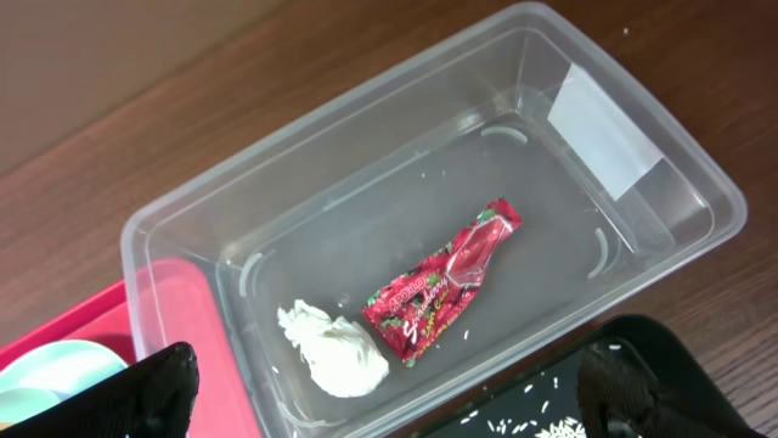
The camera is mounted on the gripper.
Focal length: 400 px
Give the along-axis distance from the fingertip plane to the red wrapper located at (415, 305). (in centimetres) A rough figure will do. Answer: 16
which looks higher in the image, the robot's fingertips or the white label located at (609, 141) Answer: the white label located at (609, 141)
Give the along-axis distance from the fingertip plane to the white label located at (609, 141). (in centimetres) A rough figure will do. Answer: 18
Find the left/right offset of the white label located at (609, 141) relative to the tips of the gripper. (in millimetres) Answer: 143 right
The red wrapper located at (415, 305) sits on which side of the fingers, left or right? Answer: right
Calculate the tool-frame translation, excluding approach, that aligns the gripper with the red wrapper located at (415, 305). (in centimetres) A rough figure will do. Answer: 2 right / 11 down
